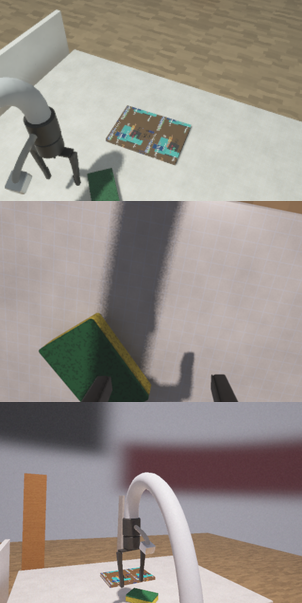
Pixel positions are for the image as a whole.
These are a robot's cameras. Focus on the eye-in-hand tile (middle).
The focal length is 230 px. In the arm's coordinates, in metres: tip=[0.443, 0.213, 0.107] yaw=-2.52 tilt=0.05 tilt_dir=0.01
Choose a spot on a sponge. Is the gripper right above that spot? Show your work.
Sponge: pixel (94, 359)
Spot straight below the gripper: (168, 329)
Offset right in the picture ≈ -0.074 m
Offset up in the picture ≈ -0.022 m
Picture right, in the arm's axes = (cos(yaw), sin(yaw)) = (cos(-2.52), sin(-2.52)) = (-0.813, -0.582)
Picture up, in the arm's axes = (-sin(yaw), cos(yaw)) = (0.582, -0.813)
Move = offset right × picture right + offset up × picture up = -0.074 × (-0.813, -0.582) + (-0.022) × (0.582, -0.813) = (0.047, 0.061) m
New position = tip + move = (0.443, 0.213) + (0.047, 0.061) = (0.490, 0.274) m
Length of the move = √(0.047² + 0.061²) = 0.077 m
Lined up (within 0.02 m)? 0.077 ≥ 0.02, so no
